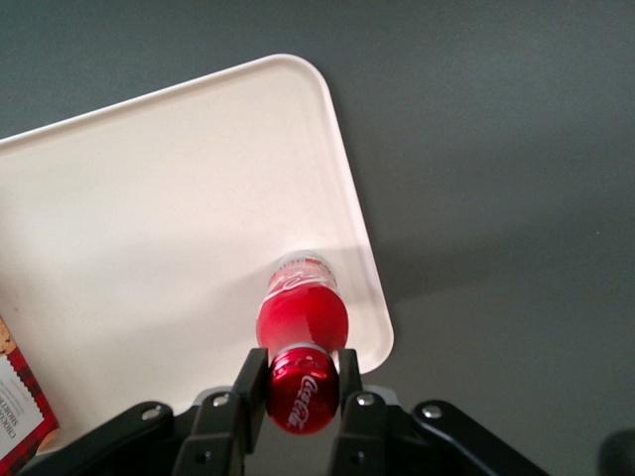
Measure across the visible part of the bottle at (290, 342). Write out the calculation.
Physical size ~ 4.2 cm
Edges: (258, 342), (345, 342)
Size in pixels = 345 - 258 = 87 px
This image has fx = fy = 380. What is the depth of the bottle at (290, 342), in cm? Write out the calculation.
Depth = focal length * physical size / size in pixels = 380 * 4.2 / 87 = 18.3 cm
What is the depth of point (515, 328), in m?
0.323
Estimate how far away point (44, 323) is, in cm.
31.1
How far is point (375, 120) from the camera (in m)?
0.283
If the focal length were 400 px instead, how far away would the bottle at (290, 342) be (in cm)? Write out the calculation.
Depth = focal length * physical size / size in pixels = 400 * 4.2 / 87 = 19.3 cm
